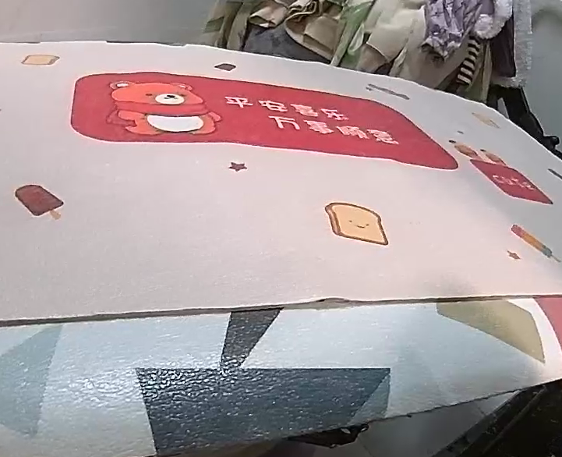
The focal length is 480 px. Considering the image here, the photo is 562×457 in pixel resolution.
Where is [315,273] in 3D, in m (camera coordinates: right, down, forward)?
(0.019, 0.025, 0.264)

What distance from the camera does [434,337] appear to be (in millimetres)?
252

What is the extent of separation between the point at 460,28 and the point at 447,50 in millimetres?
73

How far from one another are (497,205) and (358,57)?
2.033 ft

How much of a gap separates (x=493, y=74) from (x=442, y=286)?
1.017m

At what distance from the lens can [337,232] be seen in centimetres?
30.6

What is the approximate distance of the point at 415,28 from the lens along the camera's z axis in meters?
0.939

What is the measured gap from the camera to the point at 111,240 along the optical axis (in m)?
0.245

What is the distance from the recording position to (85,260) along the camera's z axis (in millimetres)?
228

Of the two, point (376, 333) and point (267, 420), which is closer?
point (267, 420)

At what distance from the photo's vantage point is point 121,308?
0.208 m

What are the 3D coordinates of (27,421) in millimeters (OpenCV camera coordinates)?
(-98, 70, 156)

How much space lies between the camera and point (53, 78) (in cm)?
43.8

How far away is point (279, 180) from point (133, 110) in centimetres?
15.3

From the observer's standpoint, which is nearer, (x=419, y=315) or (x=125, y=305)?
(x=125, y=305)

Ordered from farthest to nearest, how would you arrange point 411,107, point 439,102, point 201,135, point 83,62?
point 439,102, point 411,107, point 83,62, point 201,135

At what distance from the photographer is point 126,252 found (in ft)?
0.789

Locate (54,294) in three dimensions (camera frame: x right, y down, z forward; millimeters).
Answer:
(-105, 27, 204)

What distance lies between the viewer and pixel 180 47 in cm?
62.3

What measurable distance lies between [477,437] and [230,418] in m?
0.839

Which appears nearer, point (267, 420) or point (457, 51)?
point (267, 420)

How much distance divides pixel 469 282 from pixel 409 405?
0.115m

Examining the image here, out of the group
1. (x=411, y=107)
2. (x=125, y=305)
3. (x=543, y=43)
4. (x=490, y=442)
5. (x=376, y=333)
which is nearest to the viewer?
(x=125, y=305)
